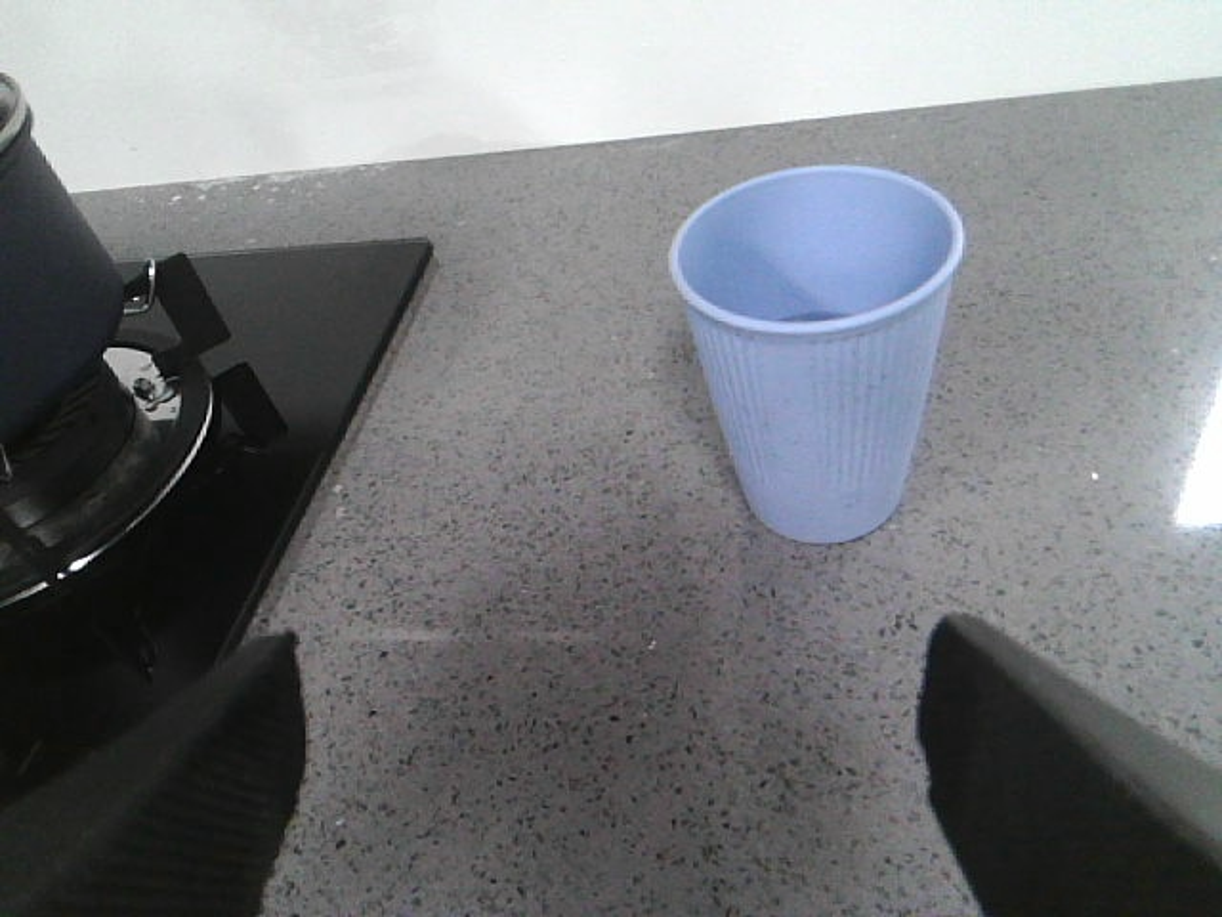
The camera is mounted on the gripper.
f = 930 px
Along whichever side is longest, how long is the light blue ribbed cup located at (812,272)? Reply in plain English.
Measured along its longest side, the light blue ribbed cup located at (812,272) is about 11.6cm.
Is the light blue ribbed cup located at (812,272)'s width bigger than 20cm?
no
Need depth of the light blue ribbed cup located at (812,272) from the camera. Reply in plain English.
Relative to the camera, the light blue ribbed cup located at (812,272) sits at a depth of 31.6cm.
